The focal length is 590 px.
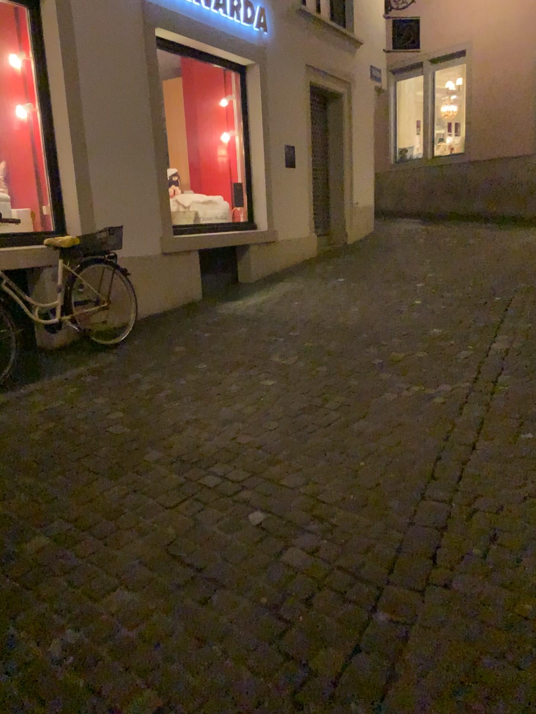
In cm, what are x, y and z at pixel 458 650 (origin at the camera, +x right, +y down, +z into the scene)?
(55, 86, 169)

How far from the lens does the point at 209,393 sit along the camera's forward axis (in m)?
3.66

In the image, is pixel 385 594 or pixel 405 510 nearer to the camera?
pixel 385 594

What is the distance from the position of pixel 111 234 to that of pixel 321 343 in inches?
76.4

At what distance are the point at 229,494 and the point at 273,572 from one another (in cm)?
55

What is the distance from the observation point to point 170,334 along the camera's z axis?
4977mm

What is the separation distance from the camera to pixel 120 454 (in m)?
2.94

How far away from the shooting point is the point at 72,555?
221cm

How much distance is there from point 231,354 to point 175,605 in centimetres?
257

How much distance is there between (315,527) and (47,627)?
1.01 m

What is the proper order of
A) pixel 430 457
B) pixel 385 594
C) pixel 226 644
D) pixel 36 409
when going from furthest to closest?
1. pixel 36 409
2. pixel 430 457
3. pixel 385 594
4. pixel 226 644

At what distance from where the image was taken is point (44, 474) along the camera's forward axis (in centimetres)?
279

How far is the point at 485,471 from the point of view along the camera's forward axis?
2.61m

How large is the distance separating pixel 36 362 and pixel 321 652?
10.6 ft

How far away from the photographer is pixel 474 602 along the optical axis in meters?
1.86

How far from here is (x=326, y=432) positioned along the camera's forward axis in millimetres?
3094

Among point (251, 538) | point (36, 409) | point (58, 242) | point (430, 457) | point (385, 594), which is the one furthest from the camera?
point (58, 242)

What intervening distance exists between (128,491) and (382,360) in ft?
7.03

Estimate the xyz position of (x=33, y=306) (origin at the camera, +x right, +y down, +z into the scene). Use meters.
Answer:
(-1.68, -0.30, 4.25)

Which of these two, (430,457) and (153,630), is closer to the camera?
(153,630)

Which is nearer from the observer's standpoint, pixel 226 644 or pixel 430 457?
pixel 226 644

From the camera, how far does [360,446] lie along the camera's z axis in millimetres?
2936

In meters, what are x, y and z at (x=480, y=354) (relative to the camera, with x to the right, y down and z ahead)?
(1.49, 0.04, 4.12)
